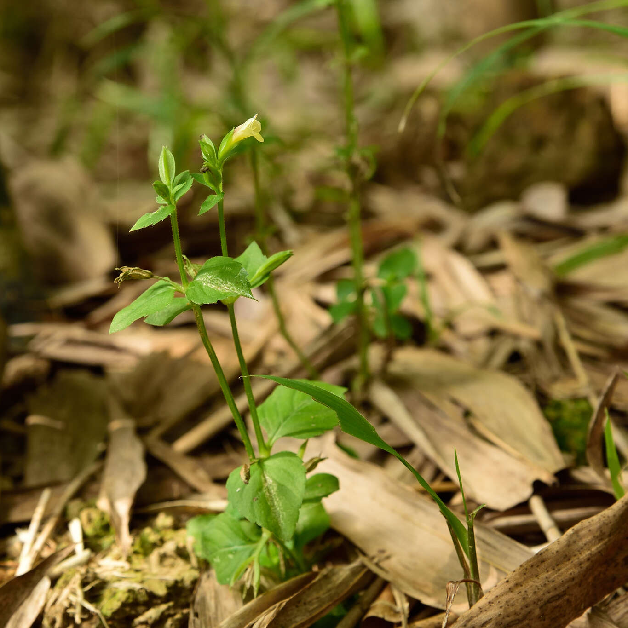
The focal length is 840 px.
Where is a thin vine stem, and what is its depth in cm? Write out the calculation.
Pixel: (237, 331)
Edges: (220, 170), (259, 453)
Apparent size = √((259 - 220)² + (453 - 170)²) = 286 px
Real size ≈ 10.7 cm
Distance from the camera = focal length × real size / apparent size = 840 × 10.7 / 286 = 31.4 cm
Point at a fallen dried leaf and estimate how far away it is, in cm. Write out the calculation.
Pixel: (407, 532)
Edges: (309, 449), (494, 584)
Apparent size = √((494 - 309)² + (584 - 449)²) = 229 px
Real size ≈ 10.0 cm
Distance from the camera = focal length × real size / apparent size = 840 × 10.0 / 229 = 36.7 cm
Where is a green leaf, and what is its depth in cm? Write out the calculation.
Pixel: (373, 439)
Edges: (262, 375), (467, 538)
Apparent size = √((467 - 262)² + (538 - 375)²) = 262 px
Real size ≈ 9.5 cm
Distance from the camera = focal length × real size / apparent size = 840 × 9.5 / 262 = 30.5 cm
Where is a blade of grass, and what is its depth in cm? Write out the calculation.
Pixel: (613, 458)
Edges: (606, 411), (619, 498)
Apparent size = √((619 - 606)² + (498 - 411)²) = 88 px
Real size ≈ 3.7 cm
Distance from the camera = focal length × real size / apparent size = 840 × 3.7 / 88 = 35.3 cm
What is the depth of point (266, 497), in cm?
30.6
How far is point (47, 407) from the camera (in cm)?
49.3
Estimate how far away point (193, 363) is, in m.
0.520
